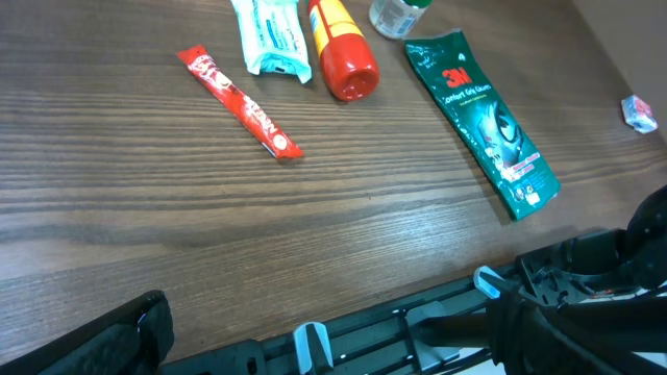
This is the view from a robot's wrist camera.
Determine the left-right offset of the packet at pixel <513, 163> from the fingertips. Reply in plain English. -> Something like 24.3 cm to the right.
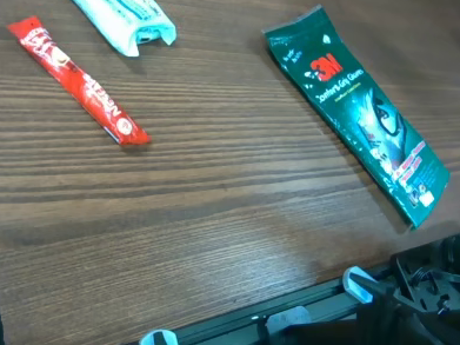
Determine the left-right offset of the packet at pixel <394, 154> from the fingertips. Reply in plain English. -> Something like 25.3 cm to the right.
